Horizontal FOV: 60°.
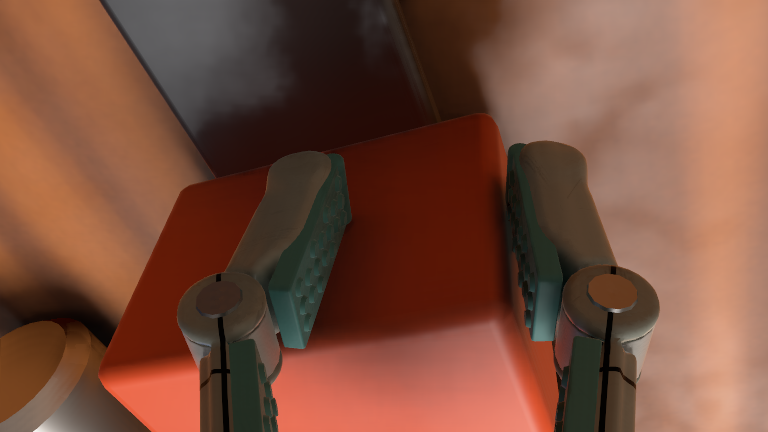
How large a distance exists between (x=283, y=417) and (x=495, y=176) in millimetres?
61

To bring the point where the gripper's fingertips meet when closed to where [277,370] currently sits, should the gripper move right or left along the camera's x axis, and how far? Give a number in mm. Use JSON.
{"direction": "left", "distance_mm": 23}

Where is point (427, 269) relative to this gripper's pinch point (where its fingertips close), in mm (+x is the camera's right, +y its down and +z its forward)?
(1, 10, -6)

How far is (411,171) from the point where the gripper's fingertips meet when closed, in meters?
0.02

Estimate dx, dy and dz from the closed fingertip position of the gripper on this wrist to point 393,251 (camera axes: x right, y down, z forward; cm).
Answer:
(-0.4, 0.7, 0.0)

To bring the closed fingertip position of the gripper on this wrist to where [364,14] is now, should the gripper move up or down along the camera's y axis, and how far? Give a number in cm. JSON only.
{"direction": "up", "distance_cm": 3.9}

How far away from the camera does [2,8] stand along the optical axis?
0.15 meters

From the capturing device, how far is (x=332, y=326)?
0.11 meters

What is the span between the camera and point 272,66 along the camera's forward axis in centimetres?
14.0

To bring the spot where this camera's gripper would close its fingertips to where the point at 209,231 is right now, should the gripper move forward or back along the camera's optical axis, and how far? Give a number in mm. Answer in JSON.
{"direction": "forward", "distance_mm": 25}

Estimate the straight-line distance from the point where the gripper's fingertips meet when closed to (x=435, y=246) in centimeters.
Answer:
0.7

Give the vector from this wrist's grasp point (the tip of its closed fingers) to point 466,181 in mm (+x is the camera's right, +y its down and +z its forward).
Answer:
(10, -6, 8)

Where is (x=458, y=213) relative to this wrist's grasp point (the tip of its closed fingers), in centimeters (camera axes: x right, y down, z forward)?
(0.7, 0.0, 0.2)

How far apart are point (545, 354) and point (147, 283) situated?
8.5 cm

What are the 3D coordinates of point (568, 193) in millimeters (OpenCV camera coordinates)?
(30, -4, 109)

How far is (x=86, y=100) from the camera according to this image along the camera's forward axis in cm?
16.2

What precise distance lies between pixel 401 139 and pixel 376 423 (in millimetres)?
59

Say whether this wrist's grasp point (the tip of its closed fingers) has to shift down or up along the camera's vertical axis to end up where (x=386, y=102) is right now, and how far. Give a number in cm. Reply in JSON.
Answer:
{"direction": "up", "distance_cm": 2.4}

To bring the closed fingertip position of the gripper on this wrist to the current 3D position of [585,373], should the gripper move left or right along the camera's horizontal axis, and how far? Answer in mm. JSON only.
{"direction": "right", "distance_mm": 19}

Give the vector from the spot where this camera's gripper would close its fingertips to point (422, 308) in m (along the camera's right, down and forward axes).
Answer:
(0.000, 0.015, -0.012)
